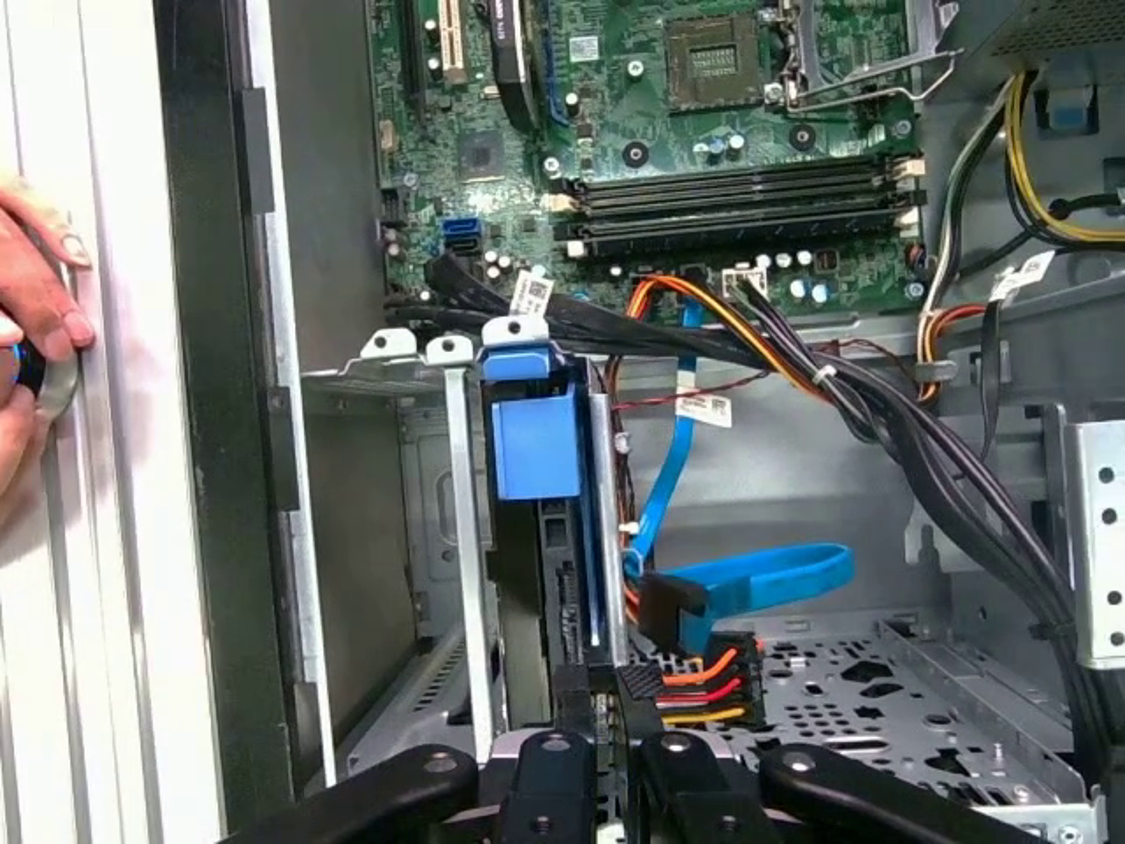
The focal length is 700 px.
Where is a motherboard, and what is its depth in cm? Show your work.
Pixel: (591, 145)
Edges: (378, 158), (918, 158)
Apparent span = 918 - 378 = 540 px
Physical span: about 24.3 cm
Distance = focal length * physical span / apparent span = 700 * 24.3 / 540 = 31.5 cm
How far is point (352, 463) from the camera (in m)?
0.274
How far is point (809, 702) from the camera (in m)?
0.262
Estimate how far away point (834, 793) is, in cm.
9.7
